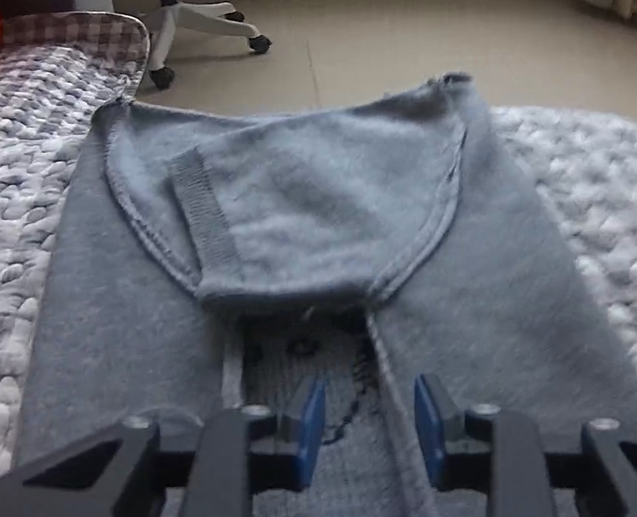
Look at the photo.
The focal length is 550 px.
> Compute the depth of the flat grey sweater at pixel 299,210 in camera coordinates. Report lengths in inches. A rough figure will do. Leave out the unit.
11
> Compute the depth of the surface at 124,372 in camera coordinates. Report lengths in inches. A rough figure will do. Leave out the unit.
8
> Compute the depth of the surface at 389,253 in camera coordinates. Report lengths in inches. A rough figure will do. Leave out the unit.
9
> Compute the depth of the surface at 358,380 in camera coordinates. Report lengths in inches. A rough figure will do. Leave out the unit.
8
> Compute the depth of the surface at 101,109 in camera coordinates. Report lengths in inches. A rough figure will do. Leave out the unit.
14
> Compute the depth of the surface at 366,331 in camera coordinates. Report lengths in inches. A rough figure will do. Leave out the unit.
9
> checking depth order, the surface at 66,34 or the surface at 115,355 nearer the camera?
surface at 115,355
